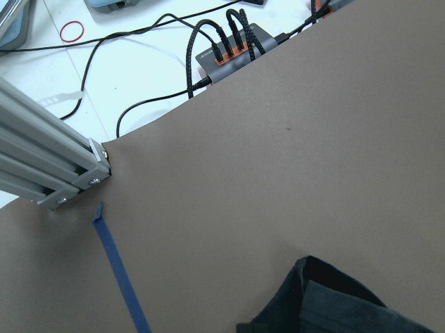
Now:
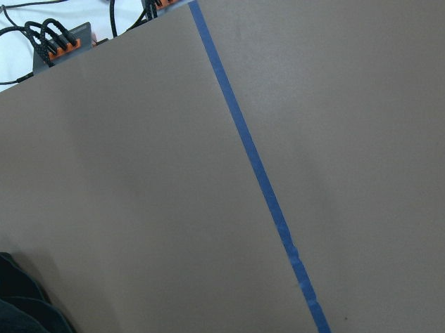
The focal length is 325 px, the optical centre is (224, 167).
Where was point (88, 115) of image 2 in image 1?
[346, 85]
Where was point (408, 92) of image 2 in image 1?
out of view
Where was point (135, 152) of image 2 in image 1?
[426, 114]
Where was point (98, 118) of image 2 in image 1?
[361, 85]
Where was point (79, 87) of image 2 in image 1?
[322, 59]
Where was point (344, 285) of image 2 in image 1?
out of view
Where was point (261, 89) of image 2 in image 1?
out of view
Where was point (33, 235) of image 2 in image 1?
[323, 236]
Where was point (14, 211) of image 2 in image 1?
[284, 210]
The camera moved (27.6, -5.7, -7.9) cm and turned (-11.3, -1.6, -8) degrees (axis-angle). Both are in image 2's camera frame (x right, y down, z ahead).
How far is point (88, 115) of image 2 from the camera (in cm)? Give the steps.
Match in image 1: (346, 85)
Lens distortion: small
Corrected for the turn = (346, 85) rotated by (11.3, 1.6, 8) degrees = (381, 32)
Disparity in x = 381 - 88 = 293 px
Pixels from centre = 381 - 224 = 157 px
Depth = (focal length * move right - pixels from centre * move ahead) / disparity = (325 * 27.6 - 157 * (-7.9)) / 293 = (8970 - (-1240.3)) / 293 = 10210.3 / 293 = 34.8 cm
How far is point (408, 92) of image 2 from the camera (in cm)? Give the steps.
Match in image 1: out of view, so can't triangulate
Estimated depth ~ 30.1 cm
